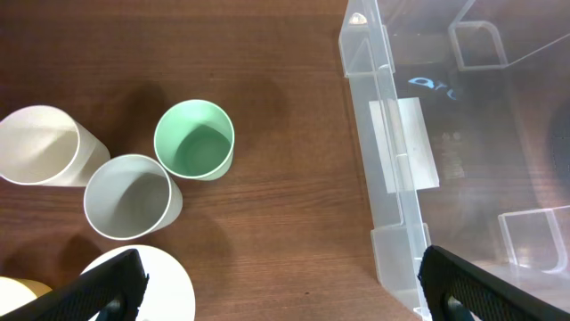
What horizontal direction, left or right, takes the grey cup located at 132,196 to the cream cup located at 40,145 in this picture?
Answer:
left
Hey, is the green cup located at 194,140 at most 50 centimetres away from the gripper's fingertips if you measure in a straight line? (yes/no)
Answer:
yes
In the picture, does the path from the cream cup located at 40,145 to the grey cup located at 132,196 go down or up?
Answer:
down
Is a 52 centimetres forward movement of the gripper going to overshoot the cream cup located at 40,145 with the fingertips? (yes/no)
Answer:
yes
